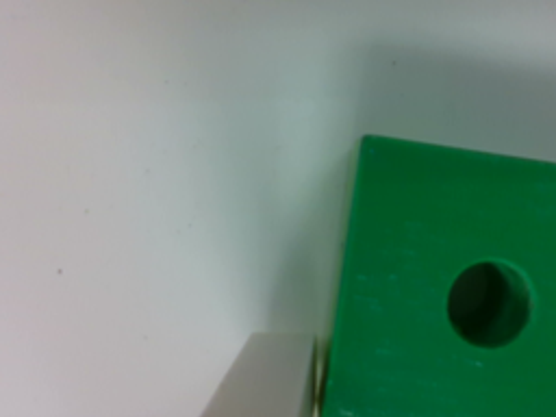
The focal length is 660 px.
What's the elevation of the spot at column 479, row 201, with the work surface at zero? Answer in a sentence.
Its height is 29 millimetres.
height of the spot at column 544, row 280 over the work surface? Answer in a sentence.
It's 30 millimetres up.
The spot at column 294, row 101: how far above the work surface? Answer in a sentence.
It's 0 millimetres up.
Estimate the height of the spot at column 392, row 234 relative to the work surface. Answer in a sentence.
Its height is 29 millimetres.
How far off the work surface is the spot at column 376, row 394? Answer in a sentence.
Its height is 29 millimetres.
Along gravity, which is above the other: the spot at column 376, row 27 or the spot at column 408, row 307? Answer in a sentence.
It's the spot at column 408, row 307.
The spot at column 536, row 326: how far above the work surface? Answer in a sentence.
Its height is 30 millimetres.
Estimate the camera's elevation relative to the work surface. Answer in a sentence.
The camera is at 154 millimetres.
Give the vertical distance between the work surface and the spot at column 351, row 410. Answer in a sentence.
Its height is 29 millimetres.
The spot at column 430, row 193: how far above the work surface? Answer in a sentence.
Its height is 29 millimetres.
